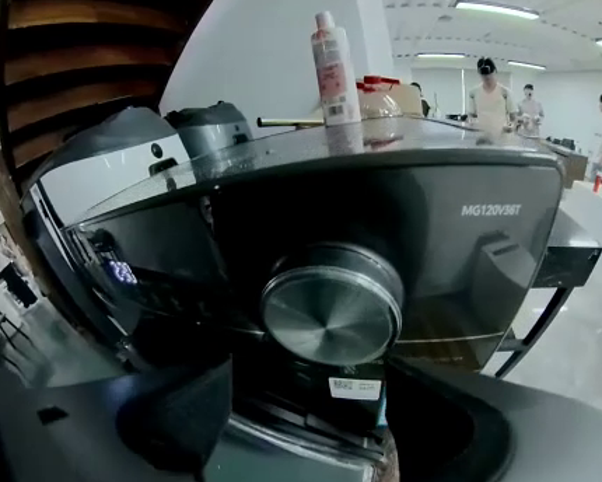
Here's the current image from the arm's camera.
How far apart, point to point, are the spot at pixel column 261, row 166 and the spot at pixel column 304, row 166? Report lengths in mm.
31 millimeters
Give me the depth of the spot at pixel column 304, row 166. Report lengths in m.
0.082 meters
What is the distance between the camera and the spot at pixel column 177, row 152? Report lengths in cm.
70.9 centimeters
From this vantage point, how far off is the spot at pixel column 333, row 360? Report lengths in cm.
10.9 centimeters
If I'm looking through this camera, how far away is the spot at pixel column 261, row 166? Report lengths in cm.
10.3 centimeters
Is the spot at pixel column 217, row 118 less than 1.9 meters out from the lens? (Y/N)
Y
